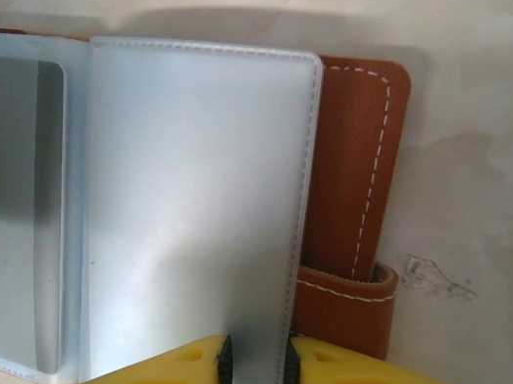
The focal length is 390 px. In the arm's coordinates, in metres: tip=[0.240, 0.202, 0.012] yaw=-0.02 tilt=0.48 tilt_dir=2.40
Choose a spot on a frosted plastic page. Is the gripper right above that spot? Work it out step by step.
Frosted plastic page: pixel (202, 128)
Spot straight below the gripper: (260, 354)
Gap right in the image: about -0.009 m
Gap up in the image: about 0.053 m
Image right, in the arm's axes = (cos(yaw), sin(yaw)) = (cos(-0.02), sin(-0.02)) = (1.000, -0.020)
Image up, in the arm's axes = (-sin(yaw), cos(yaw)) = (0.020, 1.000)
Move = gap right * image right + gap up * image up = -0.009 * (1.000, -0.020) + 0.053 * (0.020, 1.000) = (-0.008, 0.053) m
Goal = tip + move = (0.240, 0.202) + (-0.008, 0.053) = (0.232, 0.255) m
Distance to move = sqrt((-0.008)^2 + 0.053^2) = 0.054 m
Lined up (within 0.02 m)? 0.054 >= 0.02, so no
